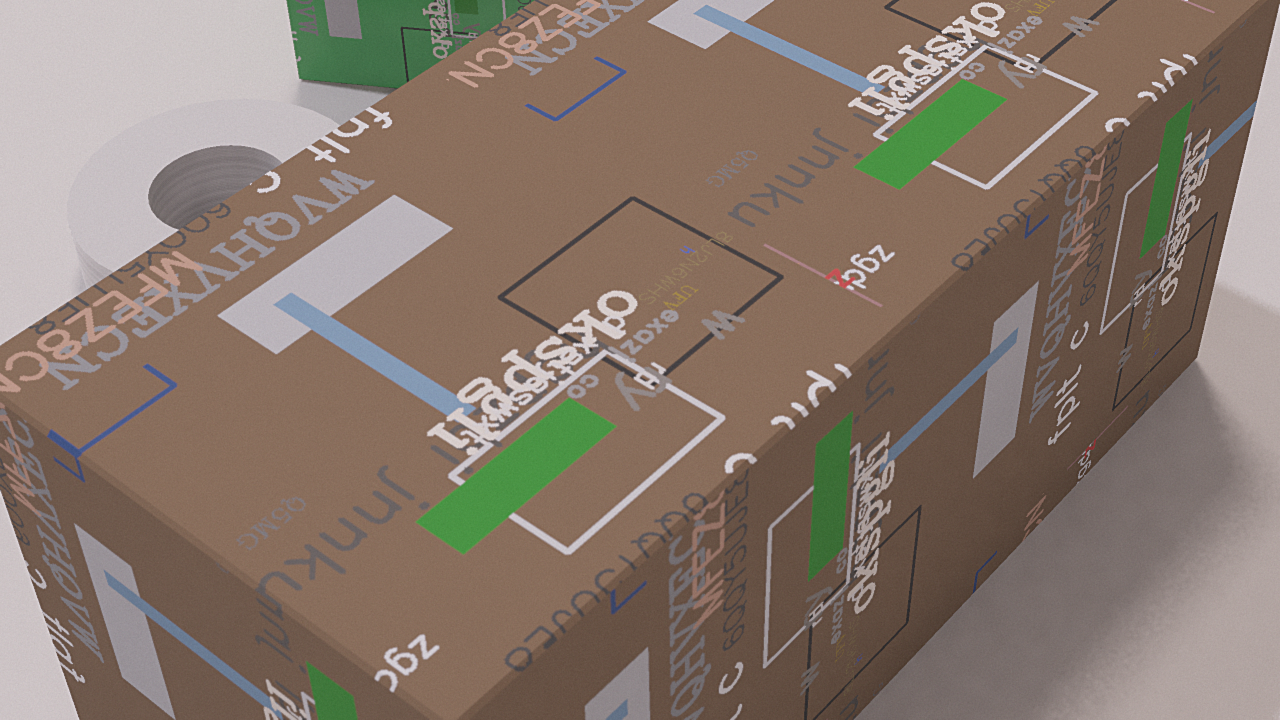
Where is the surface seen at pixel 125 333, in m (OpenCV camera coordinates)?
(-0.079, -0.004, 0.316)

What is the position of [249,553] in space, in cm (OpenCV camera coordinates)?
(-5.4, 2.7, 28.3)

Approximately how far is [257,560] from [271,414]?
2.8 centimetres

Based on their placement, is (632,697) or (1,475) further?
(1,475)

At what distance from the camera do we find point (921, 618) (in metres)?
0.382

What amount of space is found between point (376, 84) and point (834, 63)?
19.0cm

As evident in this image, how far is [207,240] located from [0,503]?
4.74 inches

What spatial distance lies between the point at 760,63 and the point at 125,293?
0.387ft

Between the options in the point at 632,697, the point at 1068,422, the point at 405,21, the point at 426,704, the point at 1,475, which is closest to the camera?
the point at 426,704

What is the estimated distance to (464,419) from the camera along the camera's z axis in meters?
0.301

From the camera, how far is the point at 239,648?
0.296 meters

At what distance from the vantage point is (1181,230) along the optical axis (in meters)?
0.398

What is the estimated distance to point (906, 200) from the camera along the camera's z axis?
0.336 m

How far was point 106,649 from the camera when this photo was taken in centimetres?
33.8

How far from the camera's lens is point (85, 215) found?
0.460 m

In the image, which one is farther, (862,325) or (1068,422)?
(1068,422)

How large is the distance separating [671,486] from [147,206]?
0.698 feet

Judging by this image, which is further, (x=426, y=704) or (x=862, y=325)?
(x=862, y=325)

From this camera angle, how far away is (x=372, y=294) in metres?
0.321

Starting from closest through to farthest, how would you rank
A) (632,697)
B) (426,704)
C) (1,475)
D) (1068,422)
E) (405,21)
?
1. (426,704)
2. (632,697)
3. (1,475)
4. (1068,422)
5. (405,21)

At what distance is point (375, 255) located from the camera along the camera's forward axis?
12.92 inches

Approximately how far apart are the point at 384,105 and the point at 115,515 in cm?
9.4

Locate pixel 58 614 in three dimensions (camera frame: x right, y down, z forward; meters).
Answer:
(-0.098, 0.043, 0.345)
